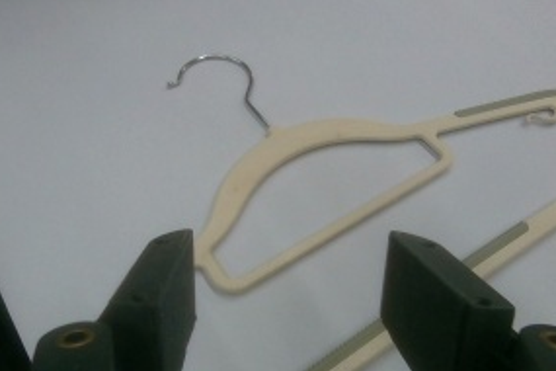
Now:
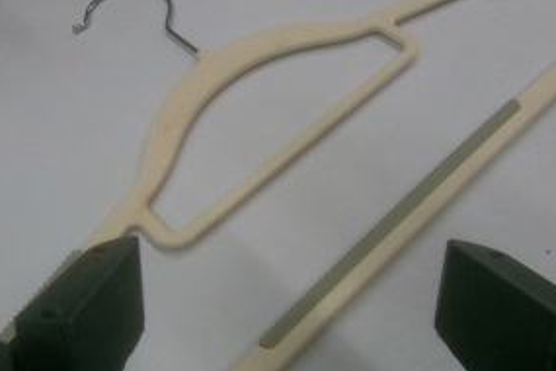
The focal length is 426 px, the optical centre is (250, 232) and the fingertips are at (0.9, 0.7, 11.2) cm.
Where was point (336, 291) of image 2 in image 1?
[356, 354]
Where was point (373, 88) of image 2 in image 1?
[410, 188]
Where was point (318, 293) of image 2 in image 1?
[342, 353]
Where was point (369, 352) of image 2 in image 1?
out of view
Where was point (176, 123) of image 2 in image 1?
[244, 186]
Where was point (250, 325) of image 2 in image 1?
[282, 369]
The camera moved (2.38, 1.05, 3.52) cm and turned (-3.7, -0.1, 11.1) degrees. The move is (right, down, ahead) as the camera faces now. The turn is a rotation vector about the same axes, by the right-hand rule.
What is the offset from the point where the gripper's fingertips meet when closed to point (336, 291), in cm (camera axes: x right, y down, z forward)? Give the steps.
Same point in image 1: (356, 354)
Lens distortion: small
With the camera's turn undone = (356, 354) rotated by (3.7, 0.1, -11.1) degrees = (374, 303)
Parallax in x = 374 - 336 = 38 px
Pixels from centre = 374 - 250 = 124 px
Depth = (focal length * move right - pixels from centre * move ahead) / parallax = (426 * 2.38 - 124 * 3.52) / 38 = (1013.88 - 436.48) / 38 = 577.4 / 38 = 15.2 cm
Right of the camera = (x - centre x) * depth / focal length = (336 - 250) * 15.2 / 426 = 3.1 cm
Down from the camera = (y - centre y) * depth / focal length = (291 - 232) * 15.2 / 426 = 2.1 cm
From the fingertips = (right, down, depth) - fingertips = (3.1, 2.1, 15.2) - (0.9, 0.7, 11.2) = (2.2, 1.4, 4.0) cm
Would the fingertips close on that exact spot? no
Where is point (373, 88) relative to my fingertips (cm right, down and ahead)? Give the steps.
Same point in image 1: (410, 188)
Lens distortion: small
With the camera's turn undone = (410, 188) rotated by (3.7, 0.1, -11.1) degrees = (398, 130)
Parallax in y = 130 - 88 = 42 px
Pixels from centre = 130 - 232 = -102 px
Depth = (focal length * move down - pixels from centre * move ahead) / parallax = (426 * 1.05 - (-102) * 3.52) / 42 = (447.3 - (-359.04)) / 42 = 806.34 / 42 = 19.2 cm
Right of the camera = (x - centre x) * depth / focal length = (373 - 250) * 19.2 / 426 = 5.5 cm
Down from the camera = (y - centre y) * depth / focal length = (88 - 232) * 19.2 / 426 = -6.5 cm
From the fingertips = (right, down, depth) - fingertips = (5.5, -6.5, 19.2) - (0.9, 0.7, 11.2) = (4.6, -7.2, 8.0) cm
Would the fingertips close on that exact spot? no
